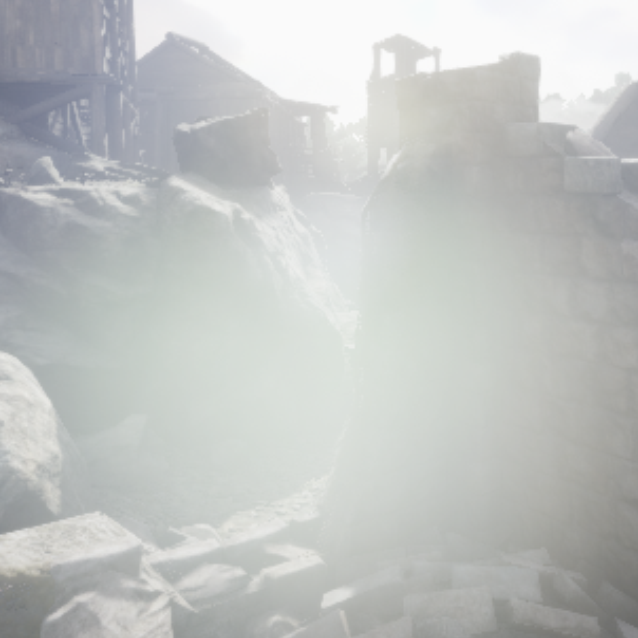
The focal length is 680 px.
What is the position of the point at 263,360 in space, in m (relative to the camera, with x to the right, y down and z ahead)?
(-1.06, 0.70, 13.72)

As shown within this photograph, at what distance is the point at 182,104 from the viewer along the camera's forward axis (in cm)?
3458

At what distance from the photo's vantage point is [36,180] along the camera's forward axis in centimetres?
1431

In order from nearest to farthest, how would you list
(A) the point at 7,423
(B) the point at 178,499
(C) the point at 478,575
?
(C) the point at 478,575, (A) the point at 7,423, (B) the point at 178,499

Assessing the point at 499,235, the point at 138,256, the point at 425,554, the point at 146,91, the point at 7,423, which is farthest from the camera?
the point at 146,91

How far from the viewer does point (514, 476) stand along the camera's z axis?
771cm

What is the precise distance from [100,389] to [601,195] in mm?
9737

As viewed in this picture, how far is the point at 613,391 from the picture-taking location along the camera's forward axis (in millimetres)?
6619

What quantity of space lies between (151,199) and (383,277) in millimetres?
7490

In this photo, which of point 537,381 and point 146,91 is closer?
point 537,381

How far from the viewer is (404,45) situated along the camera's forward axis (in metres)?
37.1

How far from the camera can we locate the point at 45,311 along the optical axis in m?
12.9

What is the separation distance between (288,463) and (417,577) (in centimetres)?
639

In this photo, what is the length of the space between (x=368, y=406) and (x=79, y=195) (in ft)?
28.1

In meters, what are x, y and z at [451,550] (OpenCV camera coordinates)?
(1.31, 2.16, 7.12)

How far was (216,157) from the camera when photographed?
1569cm

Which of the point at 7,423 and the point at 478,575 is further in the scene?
the point at 7,423

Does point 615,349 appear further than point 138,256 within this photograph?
No

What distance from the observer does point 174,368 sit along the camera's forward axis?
13114 millimetres

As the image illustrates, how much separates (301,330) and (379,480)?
6672 mm

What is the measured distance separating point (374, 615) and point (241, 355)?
784 centimetres

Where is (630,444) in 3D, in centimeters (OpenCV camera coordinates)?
(294, 113, 657)

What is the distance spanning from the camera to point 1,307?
12325 mm
